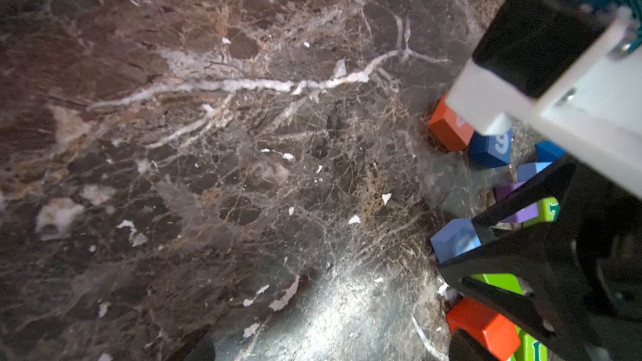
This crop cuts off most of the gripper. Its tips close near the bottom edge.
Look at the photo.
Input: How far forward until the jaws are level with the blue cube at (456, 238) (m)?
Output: about 0.072 m
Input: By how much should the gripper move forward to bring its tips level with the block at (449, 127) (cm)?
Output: about 11.3 cm
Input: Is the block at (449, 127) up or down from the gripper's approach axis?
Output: up
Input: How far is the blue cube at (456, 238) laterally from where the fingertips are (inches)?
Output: right 3.3 in
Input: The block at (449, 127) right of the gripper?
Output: yes
